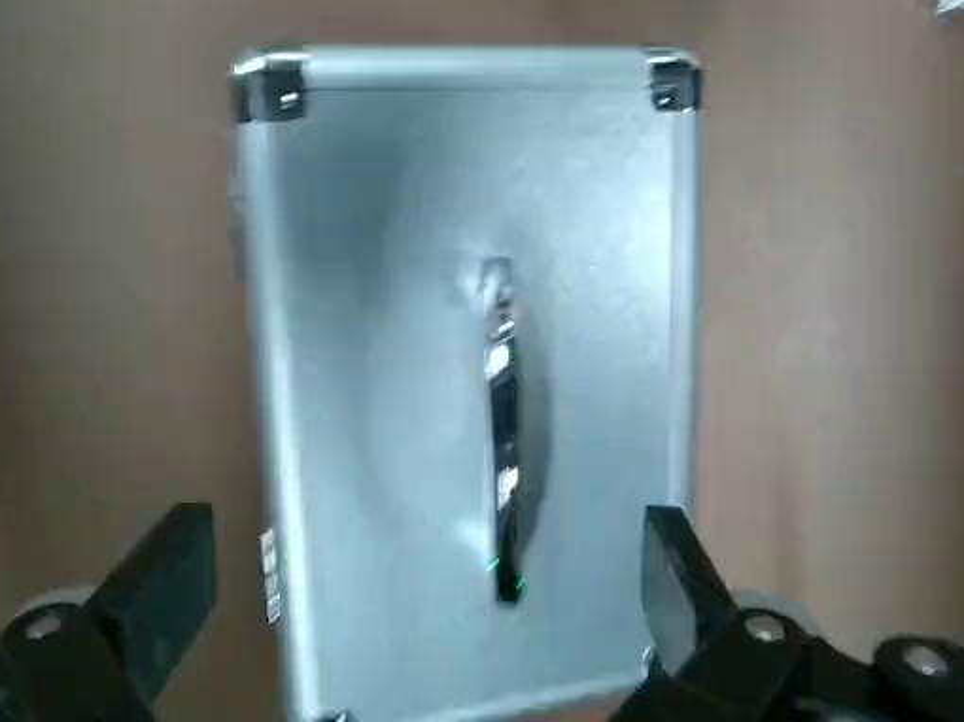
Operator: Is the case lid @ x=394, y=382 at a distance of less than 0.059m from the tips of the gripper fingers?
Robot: no
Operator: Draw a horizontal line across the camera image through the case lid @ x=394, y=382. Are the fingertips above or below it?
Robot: below
